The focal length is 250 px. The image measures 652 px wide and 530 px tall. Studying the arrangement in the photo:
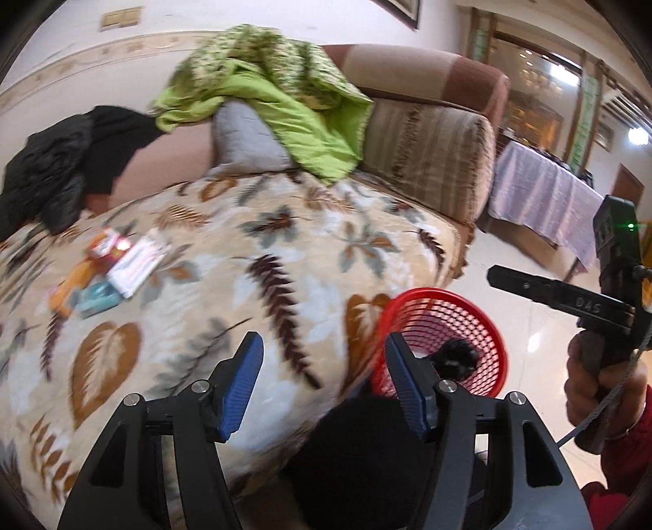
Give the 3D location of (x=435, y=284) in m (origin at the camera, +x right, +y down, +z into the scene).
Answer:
(0.248, 0.029, 0.523)

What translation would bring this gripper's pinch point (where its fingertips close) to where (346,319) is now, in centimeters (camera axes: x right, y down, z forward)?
(3.0, 2.9, 20.5)

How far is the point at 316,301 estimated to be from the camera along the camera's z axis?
34.4 centimetres

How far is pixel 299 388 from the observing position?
0.851 ft

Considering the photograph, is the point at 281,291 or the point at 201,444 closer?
the point at 201,444

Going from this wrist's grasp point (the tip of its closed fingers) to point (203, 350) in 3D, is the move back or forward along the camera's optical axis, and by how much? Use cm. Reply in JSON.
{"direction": "forward", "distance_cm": 12.5}

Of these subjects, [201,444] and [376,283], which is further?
[376,283]

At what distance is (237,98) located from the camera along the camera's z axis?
66.6 centimetres

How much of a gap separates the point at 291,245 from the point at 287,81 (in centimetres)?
69.1

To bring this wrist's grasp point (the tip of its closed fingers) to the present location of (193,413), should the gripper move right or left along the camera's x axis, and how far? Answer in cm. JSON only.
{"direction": "left", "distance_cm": 3.9}

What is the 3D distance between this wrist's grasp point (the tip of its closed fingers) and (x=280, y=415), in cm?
16.6

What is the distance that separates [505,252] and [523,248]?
1.113 ft

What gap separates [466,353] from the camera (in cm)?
33.5

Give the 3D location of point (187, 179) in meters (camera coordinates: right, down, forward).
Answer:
(-0.451, -0.300, 0.692)

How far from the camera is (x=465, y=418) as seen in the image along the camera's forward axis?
54 mm

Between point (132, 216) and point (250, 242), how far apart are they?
347 mm

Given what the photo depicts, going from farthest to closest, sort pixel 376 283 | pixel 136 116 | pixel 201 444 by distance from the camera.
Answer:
pixel 136 116, pixel 376 283, pixel 201 444

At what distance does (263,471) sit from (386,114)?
963 mm

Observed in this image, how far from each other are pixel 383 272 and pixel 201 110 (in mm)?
771

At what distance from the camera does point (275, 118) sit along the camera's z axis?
0.691m

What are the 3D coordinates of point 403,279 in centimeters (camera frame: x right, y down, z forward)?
(13.7, 1.4, 42.3)

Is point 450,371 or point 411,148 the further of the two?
point 411,148

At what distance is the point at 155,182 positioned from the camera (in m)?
0.609

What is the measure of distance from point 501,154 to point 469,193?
1.292m

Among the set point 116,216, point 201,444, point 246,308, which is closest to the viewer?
point 201,444

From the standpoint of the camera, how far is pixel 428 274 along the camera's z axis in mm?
470

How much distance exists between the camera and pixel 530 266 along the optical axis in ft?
4.514
